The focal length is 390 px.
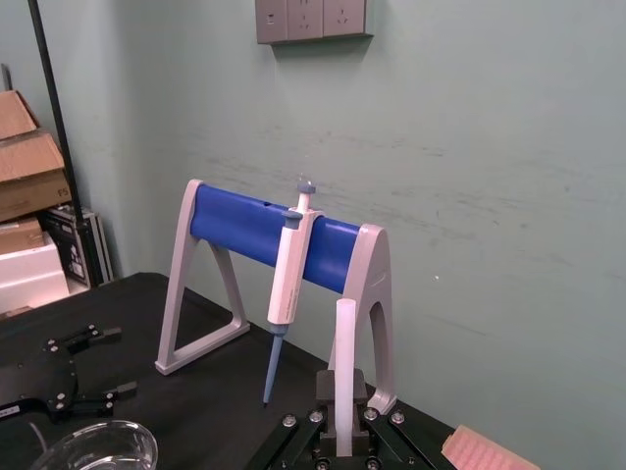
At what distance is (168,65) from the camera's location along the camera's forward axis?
106.2 cm

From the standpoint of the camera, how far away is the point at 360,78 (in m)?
0.724

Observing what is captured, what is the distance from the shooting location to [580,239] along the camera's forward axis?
22.61 inches

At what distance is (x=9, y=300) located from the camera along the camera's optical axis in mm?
1450

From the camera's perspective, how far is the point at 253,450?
0.441m

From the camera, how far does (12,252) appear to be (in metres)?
1.460

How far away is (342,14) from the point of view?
670mm

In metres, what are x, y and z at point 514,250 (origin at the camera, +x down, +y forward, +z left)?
(0.026, 0.636, -0.336)

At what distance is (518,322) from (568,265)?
0.133 metres

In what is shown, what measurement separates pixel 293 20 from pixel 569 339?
2.441 ft

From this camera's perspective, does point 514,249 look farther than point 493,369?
No

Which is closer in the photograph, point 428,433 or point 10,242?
point 428,433

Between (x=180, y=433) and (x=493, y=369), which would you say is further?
(x=493, y=369)

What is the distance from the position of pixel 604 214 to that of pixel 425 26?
1.309 ft

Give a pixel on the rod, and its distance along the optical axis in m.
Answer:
[344,344], 0.147 m

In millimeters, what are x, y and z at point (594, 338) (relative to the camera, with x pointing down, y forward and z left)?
(163, 597, -443)

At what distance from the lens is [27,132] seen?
1478 mm

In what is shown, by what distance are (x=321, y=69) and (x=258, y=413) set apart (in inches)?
24.79
